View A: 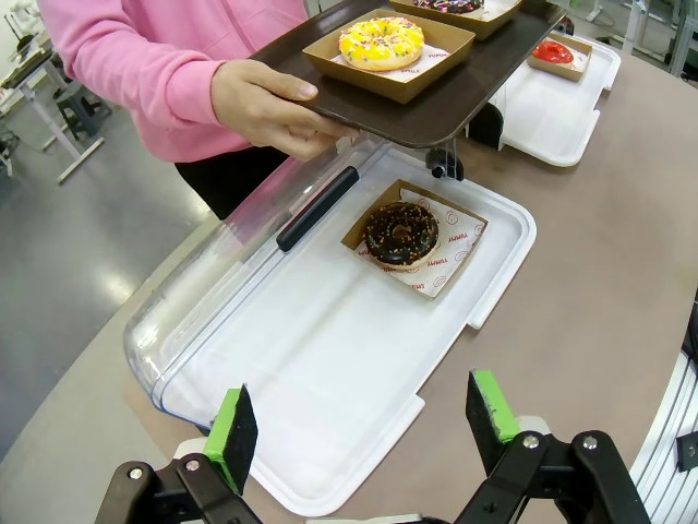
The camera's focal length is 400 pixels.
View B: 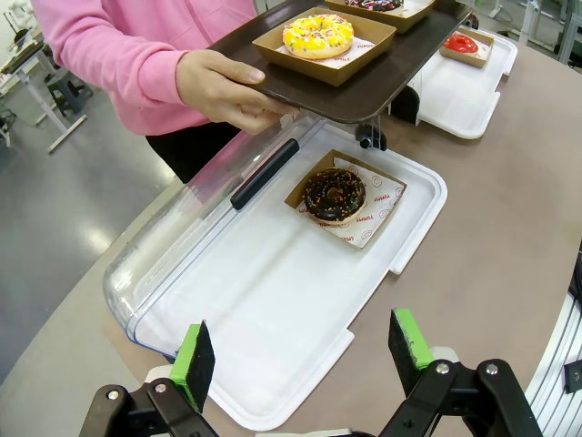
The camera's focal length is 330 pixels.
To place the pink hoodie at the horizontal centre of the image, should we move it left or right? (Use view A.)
Right
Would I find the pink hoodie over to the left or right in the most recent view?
Left
